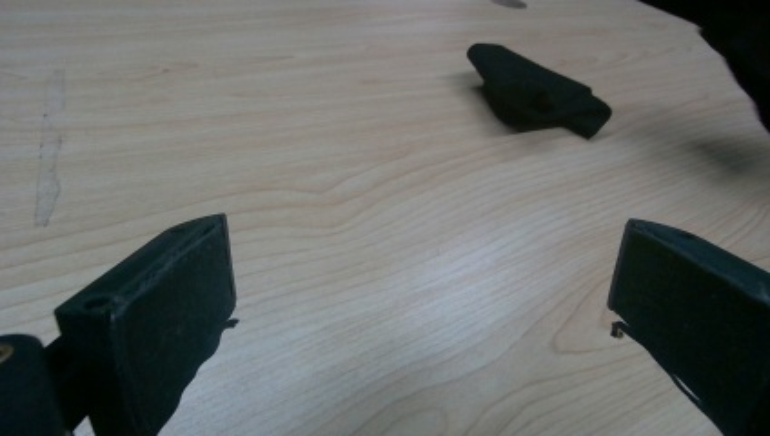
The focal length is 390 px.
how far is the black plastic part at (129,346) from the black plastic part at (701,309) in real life 0.108 m
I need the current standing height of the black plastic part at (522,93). 0.035 m
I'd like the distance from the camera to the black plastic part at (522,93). 0.248 m
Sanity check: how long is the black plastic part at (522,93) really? 0.091 m
